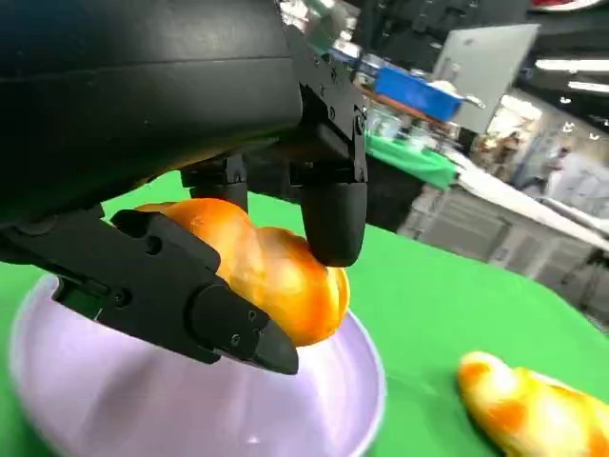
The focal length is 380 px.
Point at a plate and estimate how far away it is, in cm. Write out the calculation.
Pixel: (190, 410)
Edge pixels: (9, 360), (383, 408)
Size in the image = √((383 − 9)² + (408 − 360)²) = 377 px
Actual size ≈ 17.5 cm
Depth = focal length × actual size / size in the image = 380 × 17.5 / 377 = 17.6 cm
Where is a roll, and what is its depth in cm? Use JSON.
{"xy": [519, 410], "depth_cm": 23.5}
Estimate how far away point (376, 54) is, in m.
2.434
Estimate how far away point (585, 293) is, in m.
3.217
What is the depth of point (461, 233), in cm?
124.8
